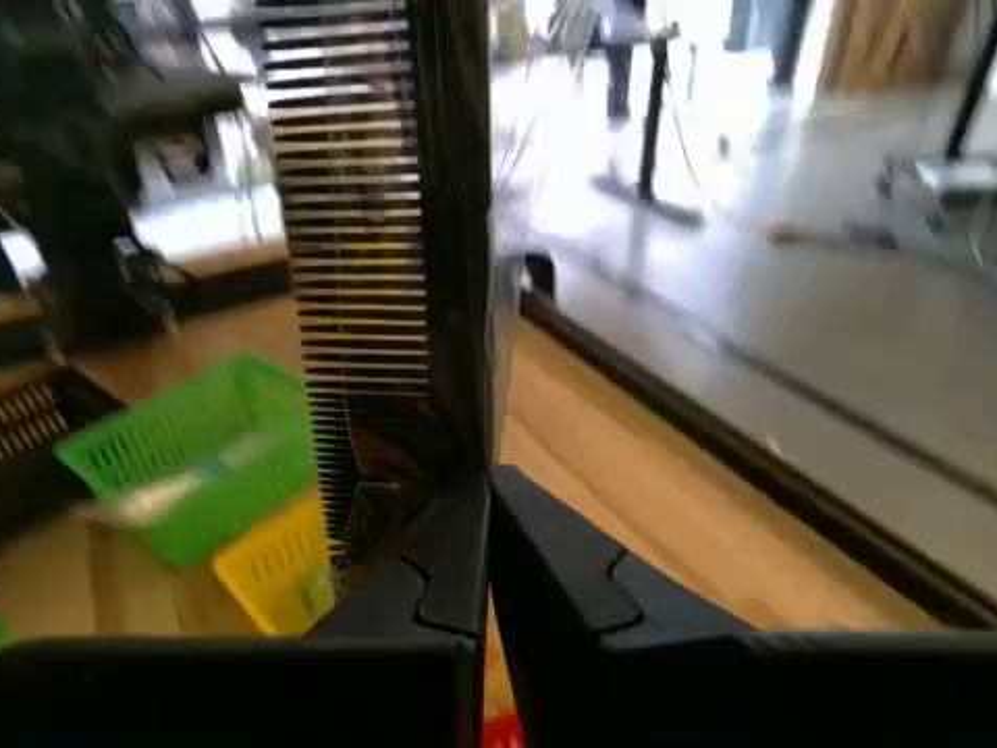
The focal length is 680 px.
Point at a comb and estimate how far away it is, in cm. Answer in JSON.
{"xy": [372, 61], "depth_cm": 9.0}
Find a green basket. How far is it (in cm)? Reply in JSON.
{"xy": [235, 412], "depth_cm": 53.3}
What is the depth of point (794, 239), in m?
2.731
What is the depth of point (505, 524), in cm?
8.6
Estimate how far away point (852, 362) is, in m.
1.990
